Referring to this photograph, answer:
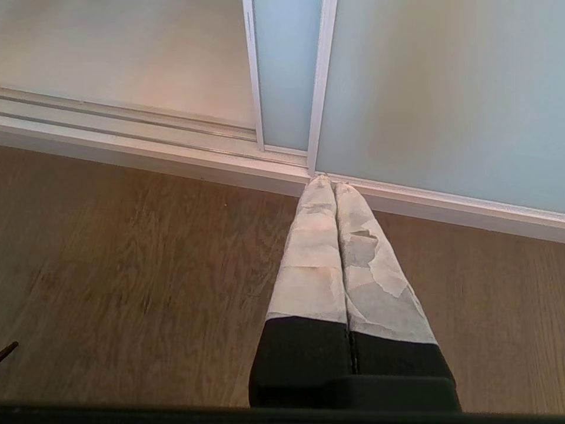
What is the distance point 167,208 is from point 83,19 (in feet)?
1.717

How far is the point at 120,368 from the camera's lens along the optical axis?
2.157 ft

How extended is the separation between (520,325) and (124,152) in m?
0.839

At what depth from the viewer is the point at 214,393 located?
25.18 inches

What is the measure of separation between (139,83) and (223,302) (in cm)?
50.3

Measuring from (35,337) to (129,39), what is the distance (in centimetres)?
65.8

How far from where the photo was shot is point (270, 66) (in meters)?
0.560

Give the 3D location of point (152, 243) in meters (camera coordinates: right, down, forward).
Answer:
(-0.253, 0.062, 0.753)

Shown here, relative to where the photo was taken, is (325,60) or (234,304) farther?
(234,304)

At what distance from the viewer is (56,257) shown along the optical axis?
2.434 feet

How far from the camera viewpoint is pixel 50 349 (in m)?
0.671

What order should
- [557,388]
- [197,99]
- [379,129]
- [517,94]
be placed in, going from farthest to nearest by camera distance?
1. [197,99]
2. [557,388]
3. [379,129]
4. [517,94]

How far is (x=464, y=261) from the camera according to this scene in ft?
2.400

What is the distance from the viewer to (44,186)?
0.807 metres

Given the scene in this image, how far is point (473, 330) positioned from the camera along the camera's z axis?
0.678 metres

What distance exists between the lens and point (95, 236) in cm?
76.0

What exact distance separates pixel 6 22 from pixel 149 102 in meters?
0.435

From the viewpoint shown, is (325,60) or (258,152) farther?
(258,152)

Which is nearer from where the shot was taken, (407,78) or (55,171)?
(407,78)

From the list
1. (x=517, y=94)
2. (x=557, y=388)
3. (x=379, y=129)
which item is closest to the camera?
(x=517, y=94)

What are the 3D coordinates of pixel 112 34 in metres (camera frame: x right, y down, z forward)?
(-0.394, -0.412, 0.894)

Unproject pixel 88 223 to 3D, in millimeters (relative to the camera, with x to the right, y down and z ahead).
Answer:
(-387, 23, 772)

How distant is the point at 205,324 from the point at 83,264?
267 mm
